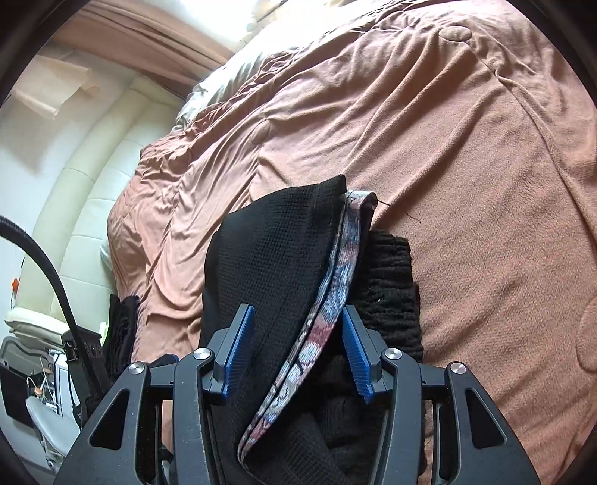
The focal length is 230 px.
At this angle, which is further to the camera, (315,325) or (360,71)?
(360,71)

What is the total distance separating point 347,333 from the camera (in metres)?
0.102

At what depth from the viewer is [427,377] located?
0.065 m

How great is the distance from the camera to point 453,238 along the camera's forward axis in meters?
0.125

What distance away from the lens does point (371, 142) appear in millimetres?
194

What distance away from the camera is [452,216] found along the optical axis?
0.130 m

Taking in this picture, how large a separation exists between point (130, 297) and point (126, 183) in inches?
28.95

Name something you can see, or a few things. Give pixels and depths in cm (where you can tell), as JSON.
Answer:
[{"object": "patterned inner waistband", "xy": [335, 283], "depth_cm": 11.6}, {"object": "brown blanket", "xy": [466, 168], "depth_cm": 13.0}, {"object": "pants", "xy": [276, 254]}, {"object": "cream padded headboard", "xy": [86, 179]}, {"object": "black cable", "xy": [44, 261]}]

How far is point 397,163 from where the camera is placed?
17.4 centimetres

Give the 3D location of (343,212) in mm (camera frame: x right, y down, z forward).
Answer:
(26, -21, 122)

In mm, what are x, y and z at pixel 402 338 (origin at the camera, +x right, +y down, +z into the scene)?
(61, 50, 117)

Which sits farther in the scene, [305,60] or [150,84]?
[150,84]

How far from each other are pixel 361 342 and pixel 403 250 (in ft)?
0.254

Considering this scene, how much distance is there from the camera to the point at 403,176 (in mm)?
166

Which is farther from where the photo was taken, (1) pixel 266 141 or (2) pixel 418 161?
(1) pixel 266 141

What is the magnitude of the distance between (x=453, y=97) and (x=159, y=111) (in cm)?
163.5

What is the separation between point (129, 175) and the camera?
3.117ft

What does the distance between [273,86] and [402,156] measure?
30.5 centimetres
